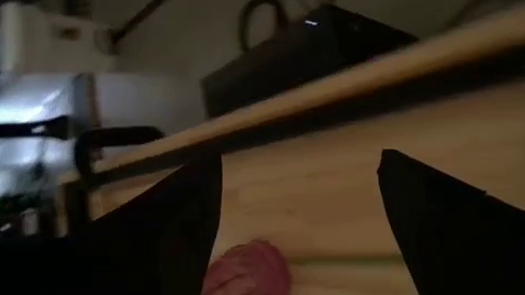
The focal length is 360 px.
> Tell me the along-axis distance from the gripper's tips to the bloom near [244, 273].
0.148 m
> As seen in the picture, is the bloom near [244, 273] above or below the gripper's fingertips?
below
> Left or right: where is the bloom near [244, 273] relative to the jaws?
left
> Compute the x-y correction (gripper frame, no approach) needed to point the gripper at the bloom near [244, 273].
left: 0.035 m, down: 0.198 m
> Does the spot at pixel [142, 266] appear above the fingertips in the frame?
no
